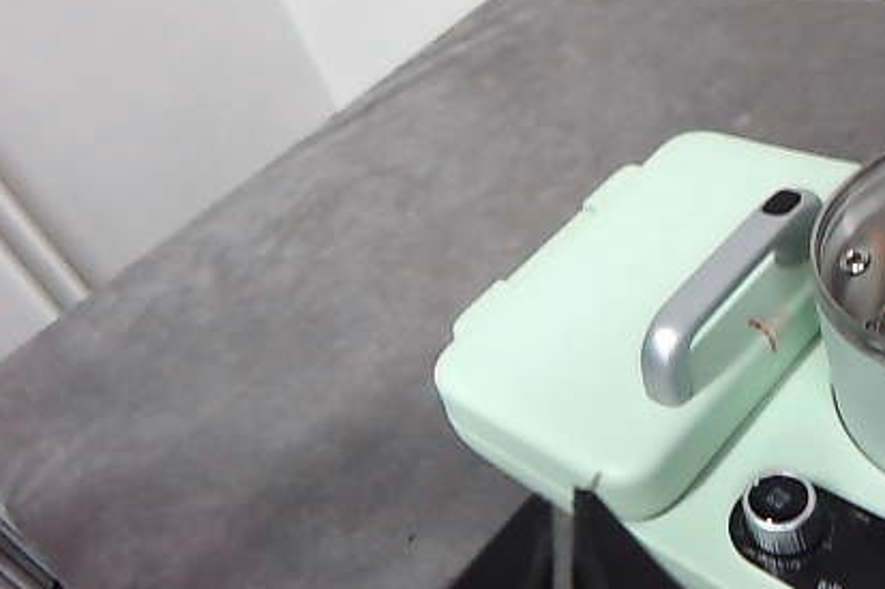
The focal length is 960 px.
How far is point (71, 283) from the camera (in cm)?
155.0
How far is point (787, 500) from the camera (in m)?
0.430
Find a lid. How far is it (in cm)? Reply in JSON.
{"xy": [543, 371], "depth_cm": 51.6}
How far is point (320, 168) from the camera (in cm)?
93.4
